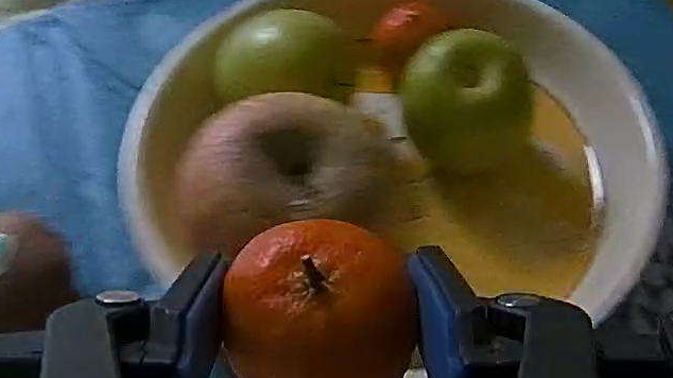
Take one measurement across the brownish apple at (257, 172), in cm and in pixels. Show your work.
Actual size ≈ 7.0 cm
Edges: (176, 189), (390, 146)
Size in pixels = sqrt((390 - 176)^2 + (189 - 146)^2) = 218 px
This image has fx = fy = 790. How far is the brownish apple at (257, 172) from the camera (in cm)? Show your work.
Distance from the camera = focal length * actual size / size in pixels = 790 * 7.0 / 218 = 25.4 cm
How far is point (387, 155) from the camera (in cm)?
25.5
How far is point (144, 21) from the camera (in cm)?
39.6
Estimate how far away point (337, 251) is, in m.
0.129
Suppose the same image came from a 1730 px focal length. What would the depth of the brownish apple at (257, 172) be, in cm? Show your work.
Distance from the camera = focal length * actual size / size in pixels = 1730 * 7.0 / 218 = 55.6 cm
